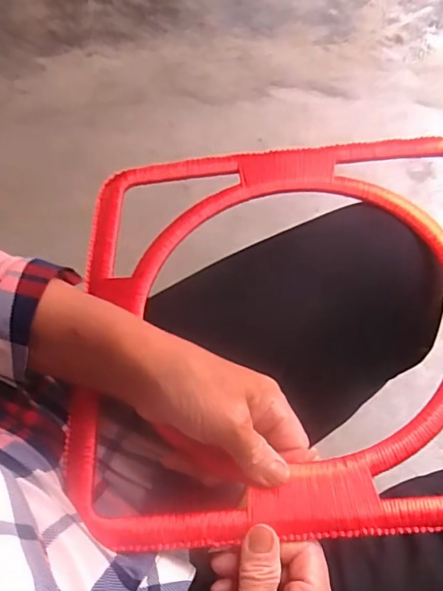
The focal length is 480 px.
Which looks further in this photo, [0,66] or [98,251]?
[0,66]

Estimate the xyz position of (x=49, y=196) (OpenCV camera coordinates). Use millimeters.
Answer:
(-292, -156, 933)

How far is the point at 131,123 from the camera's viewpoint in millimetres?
1004

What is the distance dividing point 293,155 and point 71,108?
70.2 centimetres

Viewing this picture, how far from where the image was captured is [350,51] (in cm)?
101.8

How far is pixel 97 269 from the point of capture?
41.4 cm

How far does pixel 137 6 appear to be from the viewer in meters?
1.157

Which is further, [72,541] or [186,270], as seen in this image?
[186,270]

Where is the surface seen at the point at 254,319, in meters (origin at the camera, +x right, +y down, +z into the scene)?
(0.031, 0.025, 0.426)

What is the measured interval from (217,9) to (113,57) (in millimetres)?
241

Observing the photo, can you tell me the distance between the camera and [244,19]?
1127 millimetres

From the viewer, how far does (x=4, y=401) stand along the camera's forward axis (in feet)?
1.138

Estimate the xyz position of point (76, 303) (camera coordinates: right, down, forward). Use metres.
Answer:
(-0.087, 0.009, 0.314)

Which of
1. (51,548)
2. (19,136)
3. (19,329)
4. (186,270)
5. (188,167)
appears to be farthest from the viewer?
(19,136)

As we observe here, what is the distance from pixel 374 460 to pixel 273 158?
0.278m

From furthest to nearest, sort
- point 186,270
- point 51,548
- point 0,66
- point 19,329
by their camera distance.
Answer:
point 0,66, point 186,270, point 19,329, point 51,548

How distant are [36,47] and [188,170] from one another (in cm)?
83.0

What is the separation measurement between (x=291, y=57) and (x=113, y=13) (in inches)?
15.32

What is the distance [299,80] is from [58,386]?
2.756 feet

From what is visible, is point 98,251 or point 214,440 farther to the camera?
point 98,251

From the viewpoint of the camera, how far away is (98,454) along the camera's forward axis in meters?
0.336

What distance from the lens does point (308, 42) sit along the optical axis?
1049 mm

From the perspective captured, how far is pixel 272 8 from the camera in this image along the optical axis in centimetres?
112.0
